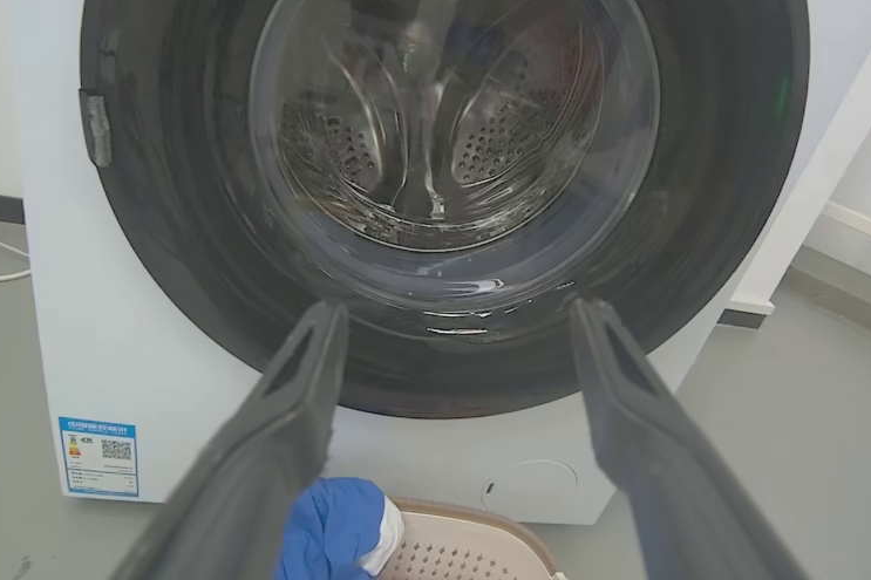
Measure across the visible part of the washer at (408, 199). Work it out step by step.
Actual size ≈ 56.3 cm
Opposite edges: (25, 199), (776, 199)
Apparent size = 776 − 25 = 751 px
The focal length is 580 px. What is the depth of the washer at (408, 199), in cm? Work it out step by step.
Distance from the camera = focal length × actual size ÷ apparent size = 580 × 56.3 ÷ 751 = 43.5 cm
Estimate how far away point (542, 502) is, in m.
0.686
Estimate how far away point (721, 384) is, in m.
1.144
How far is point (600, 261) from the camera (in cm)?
48.5
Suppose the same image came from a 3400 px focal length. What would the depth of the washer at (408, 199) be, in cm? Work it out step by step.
Distance from the camera = focal length × actual size ÷ apparent size = 3400 × 56.3 ÷ 751 = 254.9 cm
